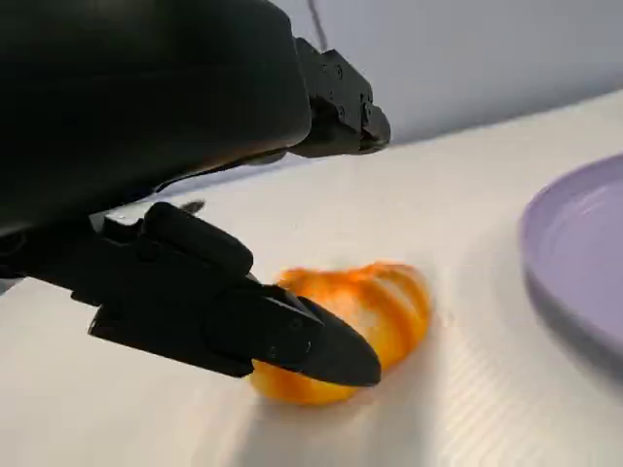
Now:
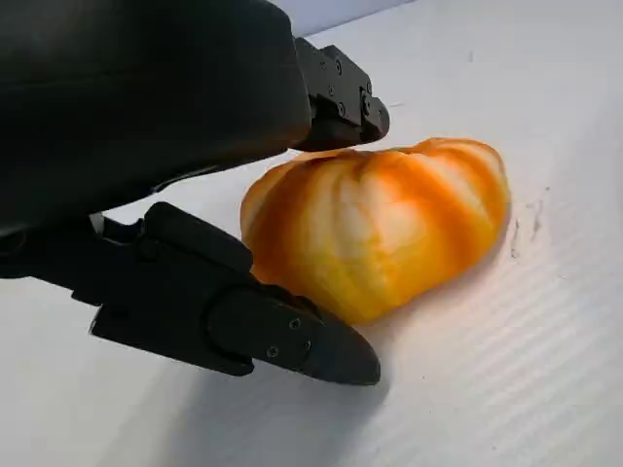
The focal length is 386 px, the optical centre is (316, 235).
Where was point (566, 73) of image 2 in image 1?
[447, 214]
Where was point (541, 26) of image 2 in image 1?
[427, 181]
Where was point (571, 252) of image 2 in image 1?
[469, 331]
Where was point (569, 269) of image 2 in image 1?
[470, 342]
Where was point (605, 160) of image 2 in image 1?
[479, 271]
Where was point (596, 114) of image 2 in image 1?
[469, 241]
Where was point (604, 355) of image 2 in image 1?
[497, 391]
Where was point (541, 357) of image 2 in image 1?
[463, 399]
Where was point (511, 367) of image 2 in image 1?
[446, 408]
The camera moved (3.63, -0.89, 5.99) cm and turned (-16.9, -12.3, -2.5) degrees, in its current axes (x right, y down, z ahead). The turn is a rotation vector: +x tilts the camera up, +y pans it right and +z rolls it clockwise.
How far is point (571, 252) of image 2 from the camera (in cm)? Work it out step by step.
Match in image 1: (469, 331)
Lens distortion: small
Corrected for the turn = (469, 331) rotated by (16.9, 12.3, 2.5) degrees = (566, 228)
Parallax in y = 228 - 252 = -24 px
Pixels from centre = 228 - 235 = -7 px
Depth = (focal length * move down - pixels from centre * move ahead) / parallax = (386 * (-0.89) - (-7) * 5.99) / (-24) = (-343.54 - (-41.93)) / (-24) = -301.61 / (-24) = 12.6 cm
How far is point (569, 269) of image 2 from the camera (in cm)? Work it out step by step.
Match in image 1: (470, 342)
Lens distortion: small
Corrected for the turn = (470, 342) rotated by (16.9, 12.3, 2.5) degrees = (565, 239)
Parallax in y = 239 - 269 = -30 px
Pixels from centre = 239 - 235 = 4 px
Depth = (focal length * move down - pixels from centre * move ahead) / parallax = (386 * (-0.89) - 4 * 5.99) / (-30) = (-343.54 - 23.96) / (-30) = -367.5 / (-30) = 12.2 cm
